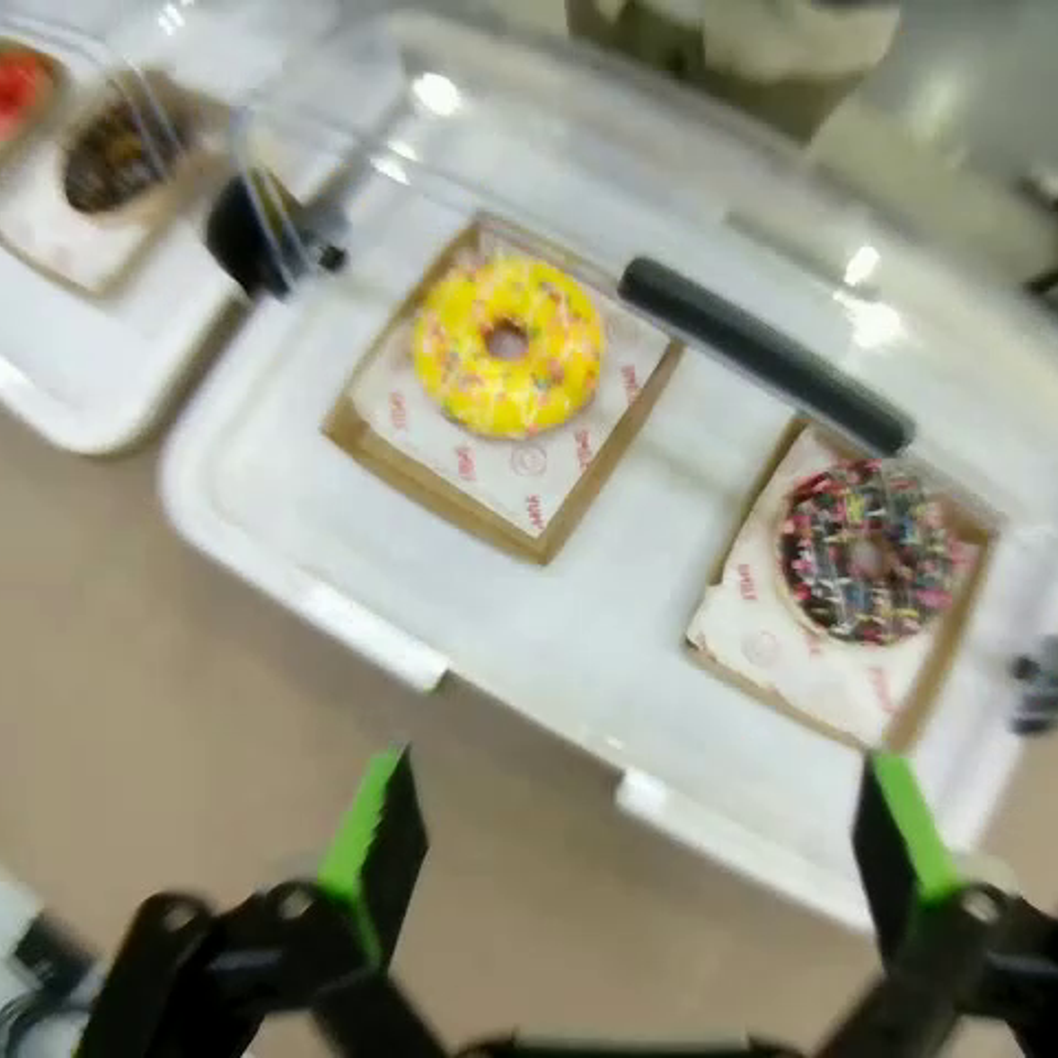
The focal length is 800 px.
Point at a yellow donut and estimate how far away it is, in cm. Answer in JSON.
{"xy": [523, 391], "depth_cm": 37.4}
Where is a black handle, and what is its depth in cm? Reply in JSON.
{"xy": [754, 347], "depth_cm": 21.1}
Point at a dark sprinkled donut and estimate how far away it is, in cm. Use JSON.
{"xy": [860, 541], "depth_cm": 37.4}
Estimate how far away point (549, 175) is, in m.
0.221
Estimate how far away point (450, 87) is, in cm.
22.7
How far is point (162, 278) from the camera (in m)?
0.387
